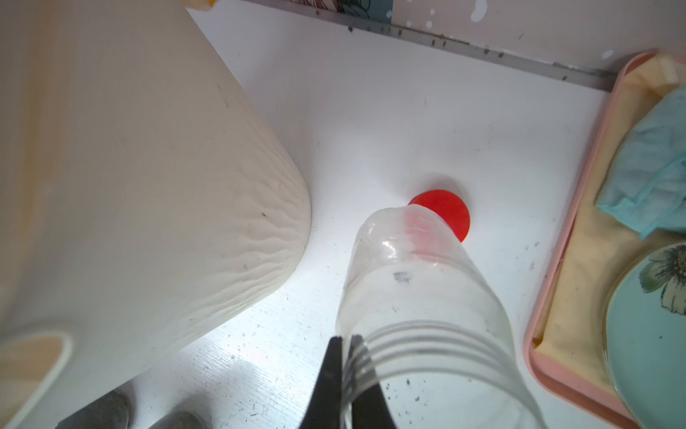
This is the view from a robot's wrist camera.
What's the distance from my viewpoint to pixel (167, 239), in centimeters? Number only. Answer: 8.7
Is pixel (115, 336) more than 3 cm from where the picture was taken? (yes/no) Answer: Yes.
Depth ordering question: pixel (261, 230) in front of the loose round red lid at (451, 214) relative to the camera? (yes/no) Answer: Yes.
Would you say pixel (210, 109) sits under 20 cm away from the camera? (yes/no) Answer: Yes.
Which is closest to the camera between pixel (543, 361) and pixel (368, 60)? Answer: pixel (543, 361)
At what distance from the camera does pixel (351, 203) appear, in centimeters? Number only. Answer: 31.3
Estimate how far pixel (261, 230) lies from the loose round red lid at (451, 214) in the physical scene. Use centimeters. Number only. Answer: 20.4
